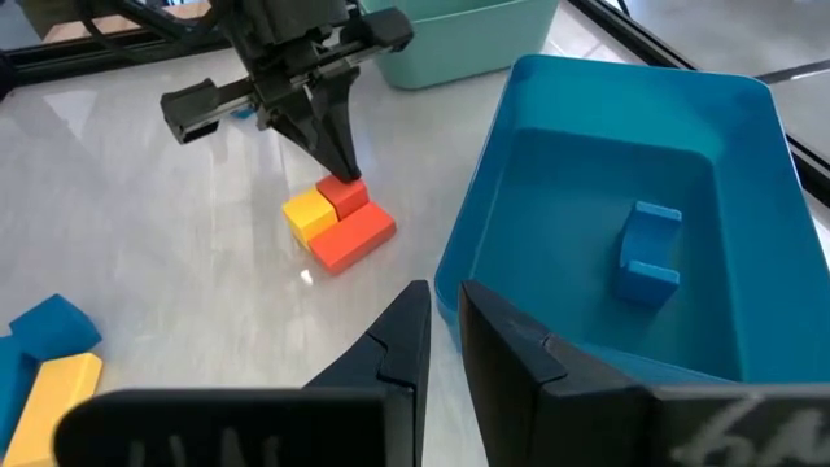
Let me know whether the blue block exceeds 20 mm in width.
a: No
b: Yes
-> b
Measure the blue block for me, longest side.
a: 66 mm
b: 45 mm
c: 96 mm
-> a
Find the distance between the red bar and the camera.
a: 197 mm
b: 301 mm
-> b
